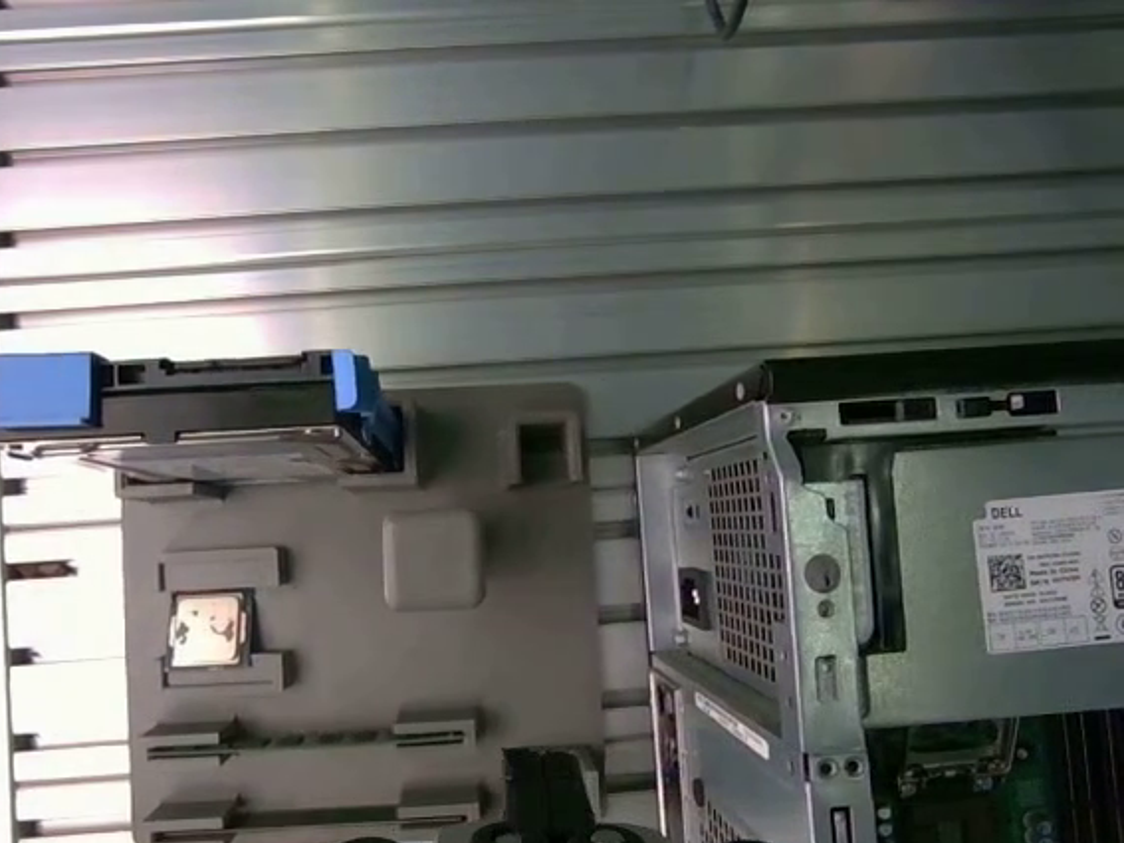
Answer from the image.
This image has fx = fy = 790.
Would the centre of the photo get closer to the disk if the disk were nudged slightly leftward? No
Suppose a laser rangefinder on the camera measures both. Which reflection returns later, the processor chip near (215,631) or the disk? The processor chip
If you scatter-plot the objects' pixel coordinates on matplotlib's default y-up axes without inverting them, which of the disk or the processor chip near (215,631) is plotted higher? The processor chip
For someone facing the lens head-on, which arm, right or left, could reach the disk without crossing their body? Right
